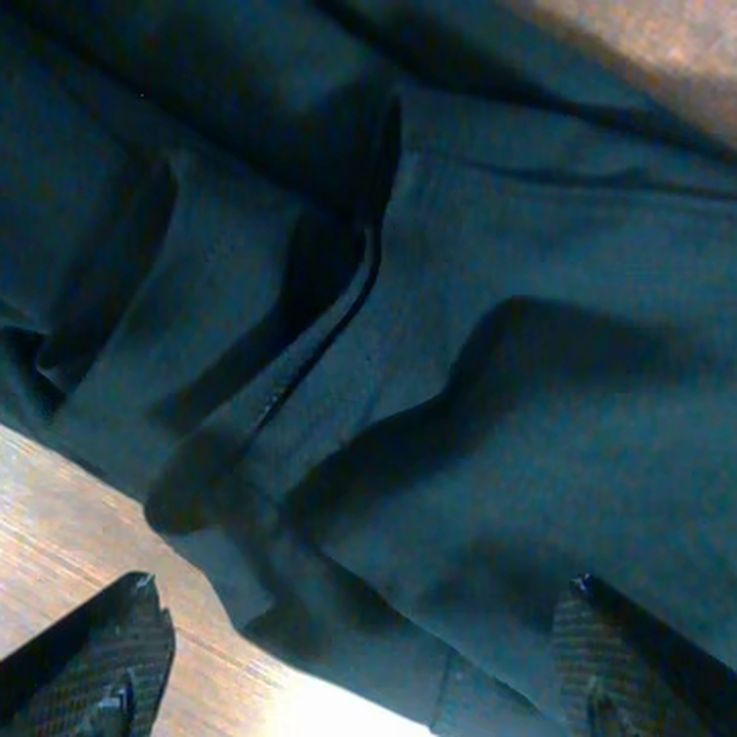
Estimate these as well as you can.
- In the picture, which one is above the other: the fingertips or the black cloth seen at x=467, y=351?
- the black cloth seen at x=467, y=351
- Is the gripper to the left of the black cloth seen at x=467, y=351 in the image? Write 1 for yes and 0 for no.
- 1
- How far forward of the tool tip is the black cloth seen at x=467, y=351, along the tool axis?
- around 6.1 centimeters
